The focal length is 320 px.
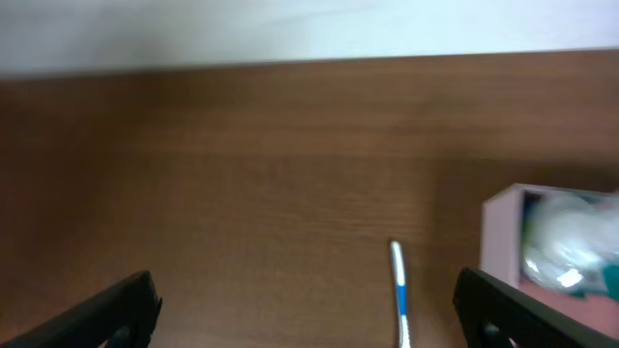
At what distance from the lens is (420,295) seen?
35.4cm

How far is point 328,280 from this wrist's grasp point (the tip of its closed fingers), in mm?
301

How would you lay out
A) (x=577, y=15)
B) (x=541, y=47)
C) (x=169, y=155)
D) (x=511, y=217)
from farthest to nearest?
(x=169, y=155)
(x=541, y=47)
(x=577, y=15)
(x=511, y=217)

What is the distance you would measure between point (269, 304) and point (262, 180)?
0.160 meters

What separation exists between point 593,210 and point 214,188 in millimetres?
405

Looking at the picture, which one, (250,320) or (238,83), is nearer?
(250,320)

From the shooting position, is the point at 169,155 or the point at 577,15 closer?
the point at 577,15

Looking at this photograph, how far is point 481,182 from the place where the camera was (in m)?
0.374

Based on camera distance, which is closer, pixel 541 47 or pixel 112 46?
pixel 541 47

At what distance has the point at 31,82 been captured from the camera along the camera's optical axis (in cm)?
59.1

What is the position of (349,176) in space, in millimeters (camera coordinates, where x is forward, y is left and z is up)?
(410, -51, -2)

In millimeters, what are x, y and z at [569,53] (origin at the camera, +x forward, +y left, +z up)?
(395, -329, 154)

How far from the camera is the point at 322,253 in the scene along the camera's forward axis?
390mm

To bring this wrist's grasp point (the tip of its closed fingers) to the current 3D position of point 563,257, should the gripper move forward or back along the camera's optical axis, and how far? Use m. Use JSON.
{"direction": "forward", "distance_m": 0.136}

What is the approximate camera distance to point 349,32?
414 millimetres

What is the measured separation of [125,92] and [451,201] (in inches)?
21.28

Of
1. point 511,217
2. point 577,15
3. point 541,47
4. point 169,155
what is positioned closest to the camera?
point 511,217

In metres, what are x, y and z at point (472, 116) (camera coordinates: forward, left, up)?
(0.398, -0.206, 0.074)

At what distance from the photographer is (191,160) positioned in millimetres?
467

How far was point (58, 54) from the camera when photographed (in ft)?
1.769

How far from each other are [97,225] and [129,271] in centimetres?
9.5

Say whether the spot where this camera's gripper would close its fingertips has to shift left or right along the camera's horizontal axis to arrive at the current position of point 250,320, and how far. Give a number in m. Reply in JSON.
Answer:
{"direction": "left", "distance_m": 0.074}

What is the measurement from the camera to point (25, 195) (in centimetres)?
51.6

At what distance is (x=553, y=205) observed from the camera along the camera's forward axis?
9.87 inches

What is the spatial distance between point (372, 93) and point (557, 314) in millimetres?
400

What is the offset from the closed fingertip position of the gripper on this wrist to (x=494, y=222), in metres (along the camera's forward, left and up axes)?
(0.224, -0.190, -0.015)

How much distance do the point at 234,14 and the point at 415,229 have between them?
13.96 inches
